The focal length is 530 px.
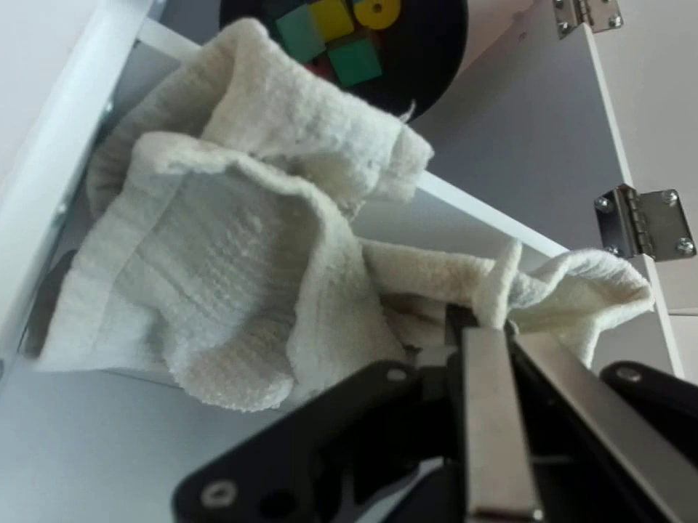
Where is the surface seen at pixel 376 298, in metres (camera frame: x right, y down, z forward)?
(0.008, 0.011, 0.162)

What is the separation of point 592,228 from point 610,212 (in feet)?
0.040

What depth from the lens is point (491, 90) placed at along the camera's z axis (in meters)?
0.408

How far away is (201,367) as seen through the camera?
16.8 centimetres

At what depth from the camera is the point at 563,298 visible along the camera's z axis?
16.0 cm

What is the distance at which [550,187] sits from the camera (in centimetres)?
32.3

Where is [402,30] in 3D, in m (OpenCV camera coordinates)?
(0.041, -0.177, 0.407)

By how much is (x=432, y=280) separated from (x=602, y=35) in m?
0.284

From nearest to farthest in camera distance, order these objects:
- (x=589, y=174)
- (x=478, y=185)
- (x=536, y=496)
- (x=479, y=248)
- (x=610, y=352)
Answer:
(x=536, y=496), (x=479, y=248), (x=610, y=352), (x=589, y=174), (x=478, y=185)

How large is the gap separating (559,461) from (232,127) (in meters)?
0.102

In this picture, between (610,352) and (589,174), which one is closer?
(610,352)

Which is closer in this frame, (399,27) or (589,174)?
(589,174)

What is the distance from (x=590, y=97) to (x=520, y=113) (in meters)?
0.058

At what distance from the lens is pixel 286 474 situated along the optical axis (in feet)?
0.282

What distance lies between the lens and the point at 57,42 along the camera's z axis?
0.112m

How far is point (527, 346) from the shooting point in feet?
0.431

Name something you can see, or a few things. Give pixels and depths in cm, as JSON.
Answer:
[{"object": "white towel", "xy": [225, 269], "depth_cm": 15.3}]

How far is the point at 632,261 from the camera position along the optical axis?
10.10 inches
